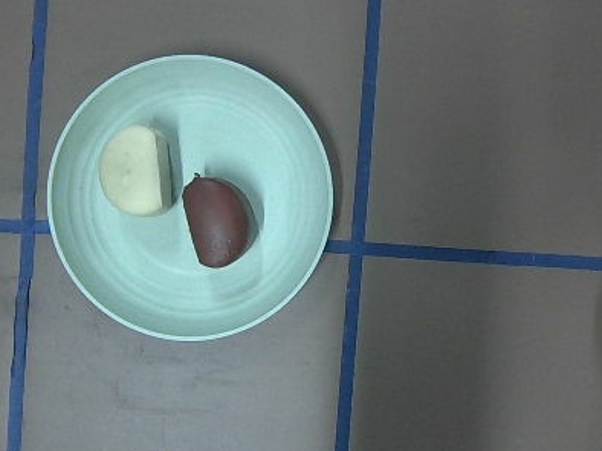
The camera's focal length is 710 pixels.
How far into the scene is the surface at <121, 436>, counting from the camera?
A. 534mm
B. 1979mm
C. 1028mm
A.
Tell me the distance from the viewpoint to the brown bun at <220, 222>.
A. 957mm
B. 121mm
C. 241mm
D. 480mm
D.
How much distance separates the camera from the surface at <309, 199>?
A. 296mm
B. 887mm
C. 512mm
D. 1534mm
C.
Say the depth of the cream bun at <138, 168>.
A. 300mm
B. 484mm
B.
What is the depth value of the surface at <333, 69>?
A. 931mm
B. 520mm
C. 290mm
B.
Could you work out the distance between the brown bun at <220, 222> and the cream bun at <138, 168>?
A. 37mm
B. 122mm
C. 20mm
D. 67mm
D.
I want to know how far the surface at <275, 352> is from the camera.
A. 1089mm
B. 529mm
B.
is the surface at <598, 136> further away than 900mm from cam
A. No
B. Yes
A.
